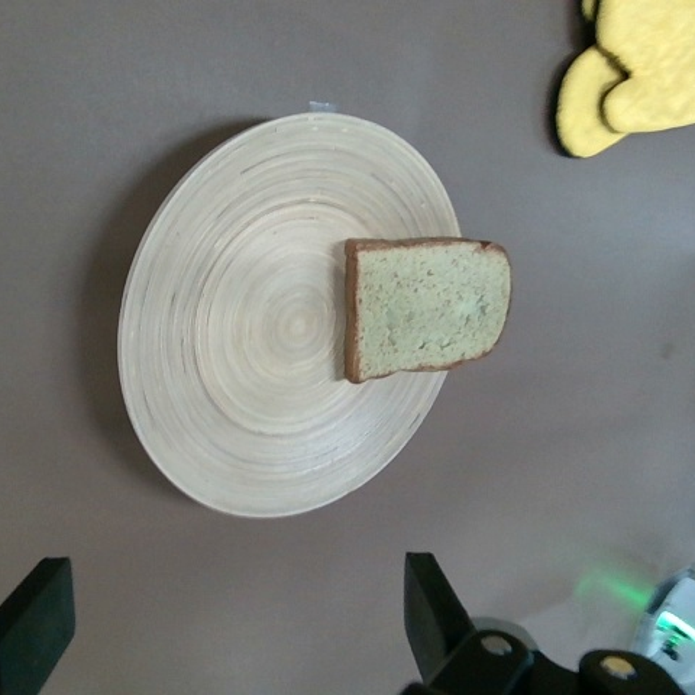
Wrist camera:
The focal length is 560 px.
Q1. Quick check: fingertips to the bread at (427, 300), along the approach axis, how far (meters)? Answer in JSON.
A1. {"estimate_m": 0.296}

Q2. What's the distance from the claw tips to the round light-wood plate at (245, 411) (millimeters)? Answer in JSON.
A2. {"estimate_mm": 265}

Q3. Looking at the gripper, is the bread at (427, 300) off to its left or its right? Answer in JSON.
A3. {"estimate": "right"}

